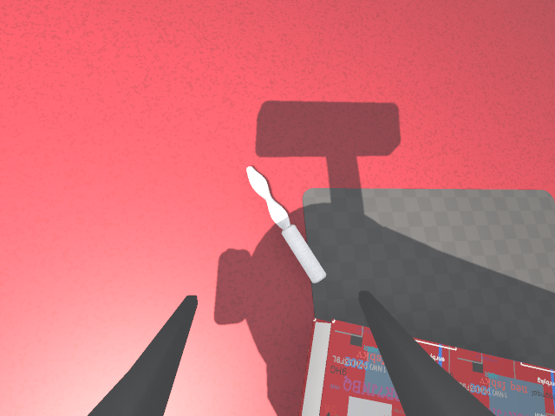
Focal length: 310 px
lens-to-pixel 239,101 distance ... 23.4 cm.
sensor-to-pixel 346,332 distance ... 16.2 cm.
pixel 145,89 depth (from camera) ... 22.1 cm.
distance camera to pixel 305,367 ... 18.3 cm.
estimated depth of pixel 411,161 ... 24.9 cm.
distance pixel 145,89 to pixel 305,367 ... 21.6 cm.
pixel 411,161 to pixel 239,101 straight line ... 14.5 cm.
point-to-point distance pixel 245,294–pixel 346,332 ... 6.4 cm.
